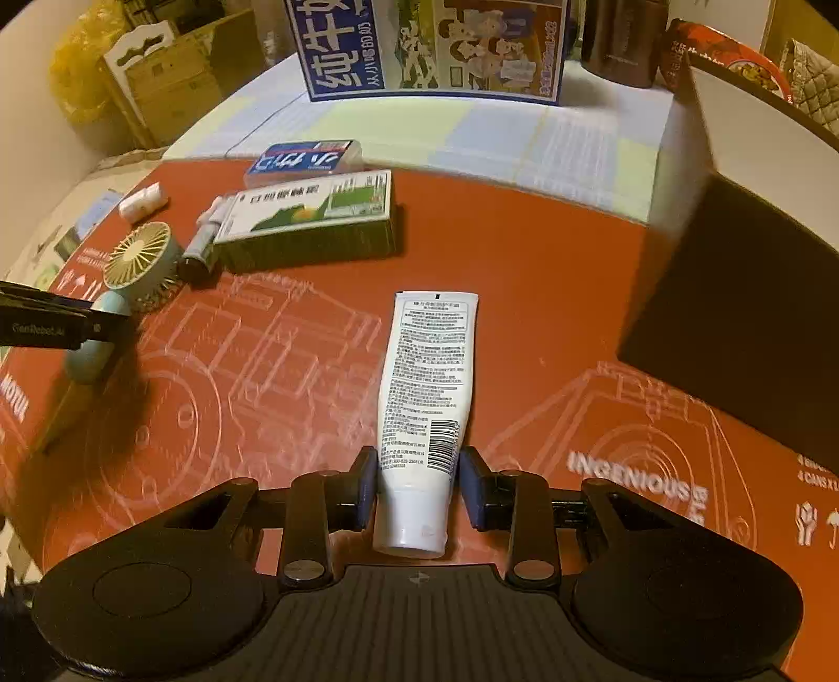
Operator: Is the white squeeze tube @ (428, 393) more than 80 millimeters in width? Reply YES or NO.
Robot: NO.
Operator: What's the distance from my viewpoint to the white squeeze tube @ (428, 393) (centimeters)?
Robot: Depth: 16 centimeters.
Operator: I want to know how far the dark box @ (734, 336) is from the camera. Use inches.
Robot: 5 inches or so.
